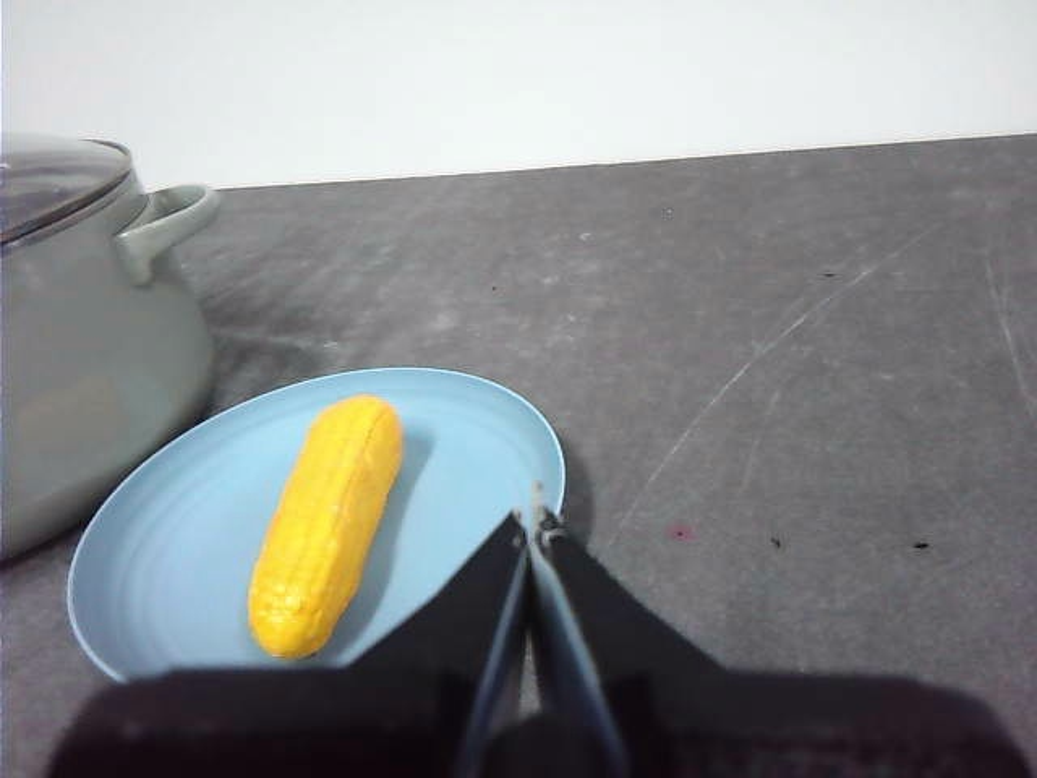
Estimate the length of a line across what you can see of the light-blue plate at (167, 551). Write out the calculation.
Physical size ≈ 20.0 cm
Edge pixels: (101, 667), (493, 382)
Size in the image = √((493 - 101)² + (667 - 382)²) = 485 px
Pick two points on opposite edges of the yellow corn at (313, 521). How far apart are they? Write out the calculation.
Physical size ≈ 3.7 cm
Edge pixels: (278, 509), (369, 542)
Size in the image = √((369 - 278)² + (542 - 509)²) = 97 px
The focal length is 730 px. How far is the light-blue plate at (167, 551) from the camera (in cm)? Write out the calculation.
Distance = focal length · physical size / size in the image = 730 · 20.0 / 485 = 30.1 cm
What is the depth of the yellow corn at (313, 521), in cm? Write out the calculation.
Distance = focal length · physical size / size in the image = 730 · 3.7 / 97 = 27.8 cm
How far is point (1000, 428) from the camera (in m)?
0.33
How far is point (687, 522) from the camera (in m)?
0.30
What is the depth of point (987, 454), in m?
0.32
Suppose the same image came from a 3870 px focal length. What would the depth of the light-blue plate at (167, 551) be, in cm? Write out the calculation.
Distance = focal length · physical size / size in the image = 3870 · 20.0 / 485 = 159.6 cm
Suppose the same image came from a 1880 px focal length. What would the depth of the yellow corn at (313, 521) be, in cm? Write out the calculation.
Distance = focal length · physical size / size in the image = 1880 · 3.7 / 97 = 71.7 cm
